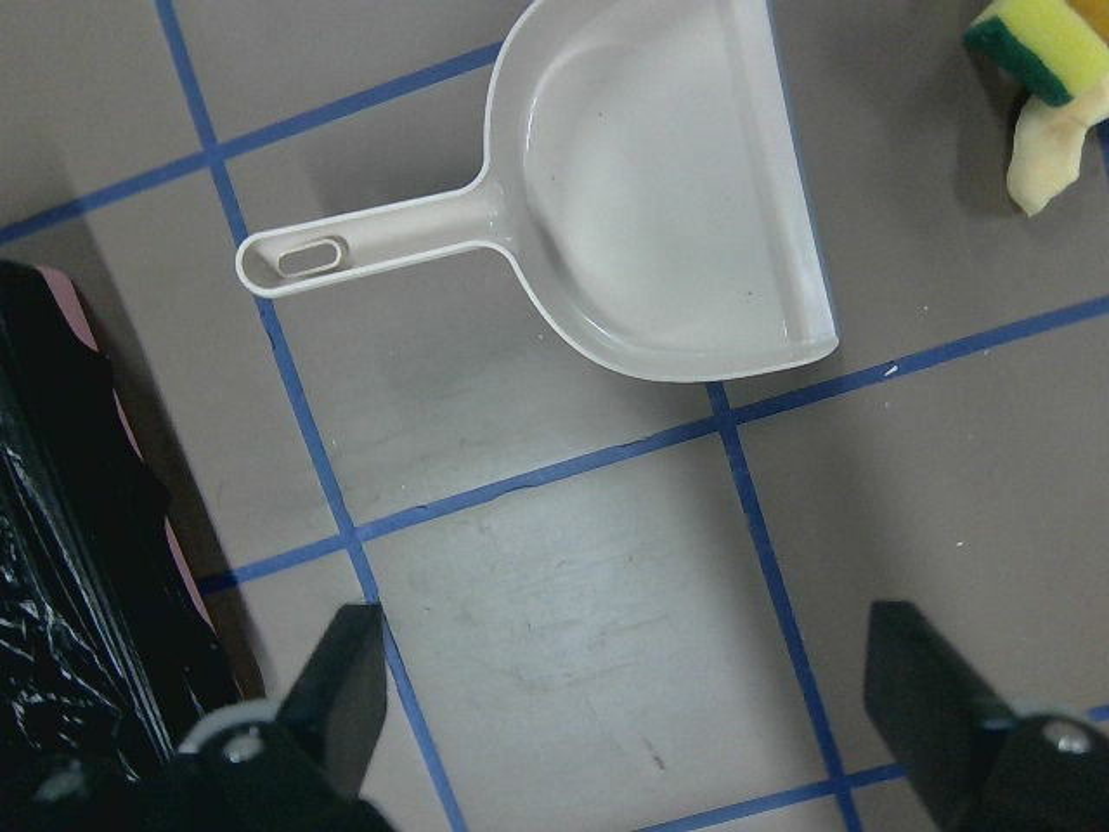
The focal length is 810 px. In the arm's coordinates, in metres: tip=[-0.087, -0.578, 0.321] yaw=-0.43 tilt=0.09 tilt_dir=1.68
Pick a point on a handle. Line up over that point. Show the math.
Handle: pixel (298, 259)
Going straight down, the gripper lands at: (628, 412)
Gap right in the picture ≈ -0.154 m
Gap up in the picture ≈ 0.086 m
Picture right, in the arm's axes = (cos(yaw), sin(yaw)) = (cos(-0.43), sin(-0.43)) = (0.909, -0.417)
Picture up, in the arm's axes = (-sin(yaw), cos(yaw)) = (0.417, 0.909)
Move = gap right × picture right + gap up × picture up = -0.154 × (0.909, -0.417) + 0.086 × (0.417, 0.909) = (-0.104, 0.142) m
Target = tip + move = (-0.087, -0.578) + (-0.104, 0.142) = (-0.191, -0.436) m
Distance to move = √((-0.104)² + 0.142²) = 0.176 m
Already lined up (within 0.02 m)? 0.176 ≥ 0.02, so no
